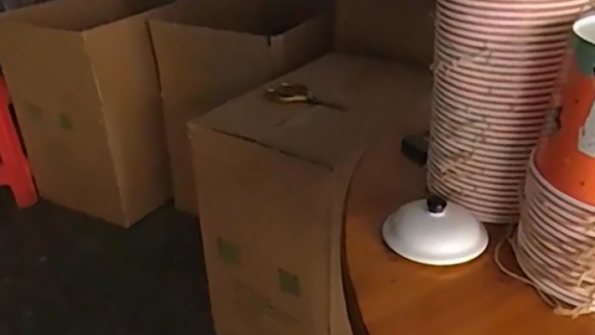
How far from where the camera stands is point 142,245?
6.228ft

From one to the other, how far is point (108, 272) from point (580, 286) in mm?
1521

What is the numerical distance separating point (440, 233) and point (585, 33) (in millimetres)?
243

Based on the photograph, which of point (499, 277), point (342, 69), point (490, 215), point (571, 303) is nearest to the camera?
point (571, 303)

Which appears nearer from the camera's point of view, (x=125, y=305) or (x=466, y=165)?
(x=466, y=165)

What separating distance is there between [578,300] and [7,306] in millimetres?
1596

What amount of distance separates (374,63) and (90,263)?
3.399 ft

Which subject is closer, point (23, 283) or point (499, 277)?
point (499, 277)

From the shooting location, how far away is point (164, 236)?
1.909m

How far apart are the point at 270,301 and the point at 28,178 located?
118.5 centimetres

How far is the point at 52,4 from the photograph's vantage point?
2224mm

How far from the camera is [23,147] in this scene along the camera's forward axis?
2080 mm

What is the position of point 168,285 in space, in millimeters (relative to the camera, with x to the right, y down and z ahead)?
(-373, 340, 1785)

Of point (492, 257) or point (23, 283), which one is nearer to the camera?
point (492, 257)

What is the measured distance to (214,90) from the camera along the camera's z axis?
1.857 metres

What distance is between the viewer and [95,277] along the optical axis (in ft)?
5.938

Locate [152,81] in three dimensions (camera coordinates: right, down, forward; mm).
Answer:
(-474, -282, 2029)

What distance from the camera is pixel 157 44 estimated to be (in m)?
1.868

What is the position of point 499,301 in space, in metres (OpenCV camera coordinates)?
(0.194, 0.128, 0.595)

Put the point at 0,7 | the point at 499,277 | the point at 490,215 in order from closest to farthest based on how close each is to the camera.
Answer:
the point at 499,277 → the point at 490,215 → the point at 0,7

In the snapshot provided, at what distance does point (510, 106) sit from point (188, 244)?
1.392 m

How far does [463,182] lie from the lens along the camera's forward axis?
0.697 metres

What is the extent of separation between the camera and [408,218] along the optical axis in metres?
0.677
